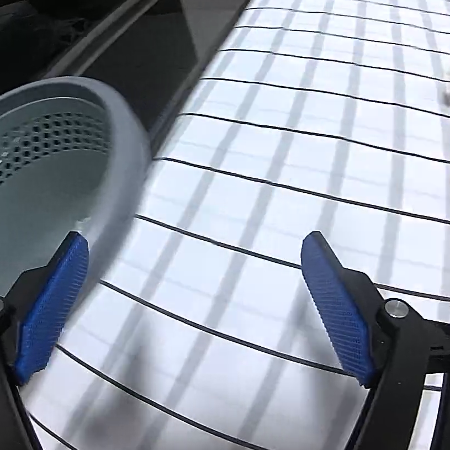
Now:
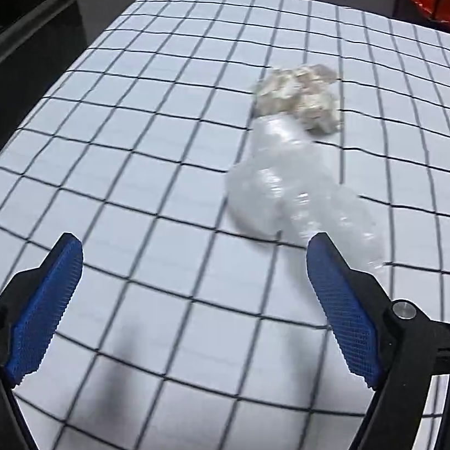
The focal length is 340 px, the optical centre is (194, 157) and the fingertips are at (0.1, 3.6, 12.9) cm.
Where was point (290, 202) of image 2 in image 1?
out of view
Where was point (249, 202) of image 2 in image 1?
out of view
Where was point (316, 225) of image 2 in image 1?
out of view
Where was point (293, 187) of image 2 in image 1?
out of view
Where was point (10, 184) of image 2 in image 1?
[198, 180]
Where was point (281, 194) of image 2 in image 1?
out of view
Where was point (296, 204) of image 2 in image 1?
out of view
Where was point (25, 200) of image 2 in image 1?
[224, 199]
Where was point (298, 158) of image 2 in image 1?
out of view
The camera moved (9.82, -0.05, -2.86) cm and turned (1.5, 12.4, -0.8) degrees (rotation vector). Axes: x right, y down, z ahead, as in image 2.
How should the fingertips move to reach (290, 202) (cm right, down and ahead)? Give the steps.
Match in image 1: out of view, so can't triangulate
Depth ≈ 18.2 cm
Right of the camera ≈ 5.3 cm
Down from the camera ≈ 2.5 cm
Offset = (right, down, depth) - fingertips = (5.3, 2.5, 18.2) - (0.1, 3.6, 12.9) = (5.2, -1.1, 5.3) cm
Would closing now pinch that exact spot? no
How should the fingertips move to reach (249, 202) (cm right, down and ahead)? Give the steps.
Match in image 1: out of view, so can't triangulate
Depth ≈ 18.7 cm
Right of the camera = (x - centre x) × depth / focal length = (249 - 194) × 18.7 / 340 = 3.0 cm
Down from the camera = (y - centre y) × depth / focal length = (202 - 157) × 18.7 / 340 = 2.5 cm
Offset = (right, down, depth) - fingertips = (3.0, 2.5, 18.7) - (0.1, 3.6, 12.9) = (2.9, -1.1, 5.8) cm
Would closing now pinch that exact spot? no
